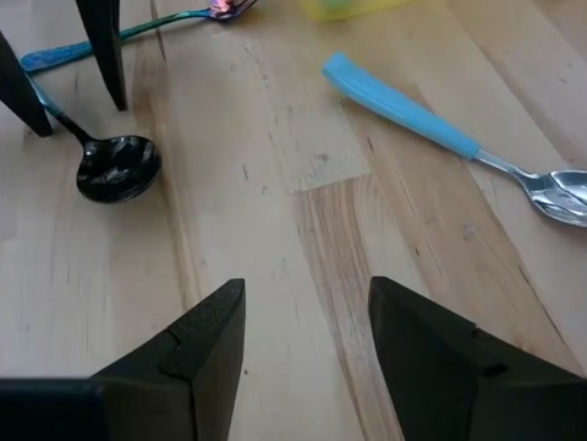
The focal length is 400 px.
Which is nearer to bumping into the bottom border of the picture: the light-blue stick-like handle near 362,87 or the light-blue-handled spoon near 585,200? the light-blue-handled spoon
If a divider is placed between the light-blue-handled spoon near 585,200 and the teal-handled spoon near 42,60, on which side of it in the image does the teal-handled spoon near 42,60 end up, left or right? left
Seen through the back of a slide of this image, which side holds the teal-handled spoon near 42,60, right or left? right
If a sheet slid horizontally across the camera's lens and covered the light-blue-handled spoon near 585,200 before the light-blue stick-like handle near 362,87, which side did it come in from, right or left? right
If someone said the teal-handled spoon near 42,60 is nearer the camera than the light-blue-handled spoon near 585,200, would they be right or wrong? wrong
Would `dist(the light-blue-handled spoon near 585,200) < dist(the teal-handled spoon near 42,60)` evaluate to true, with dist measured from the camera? yes
